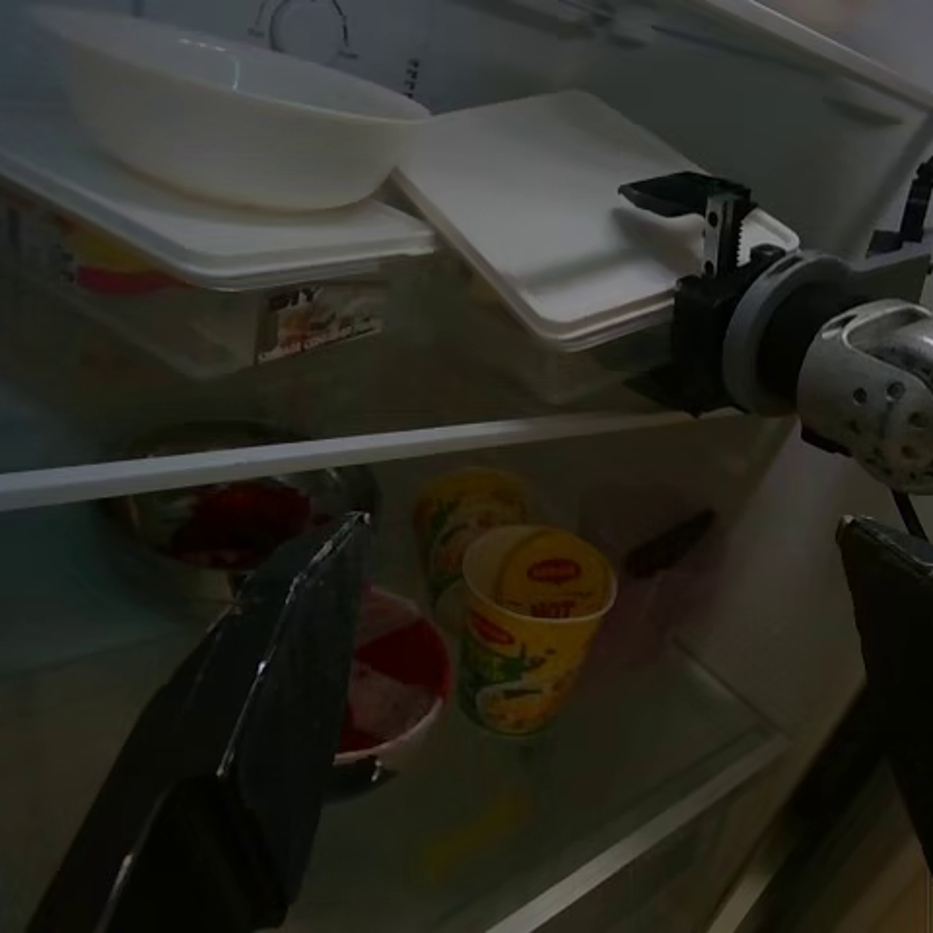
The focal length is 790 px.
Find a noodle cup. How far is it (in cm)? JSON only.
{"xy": [533, 621], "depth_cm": 40.5}
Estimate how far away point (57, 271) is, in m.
0.312
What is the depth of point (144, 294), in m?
0.309
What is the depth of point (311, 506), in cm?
46.0
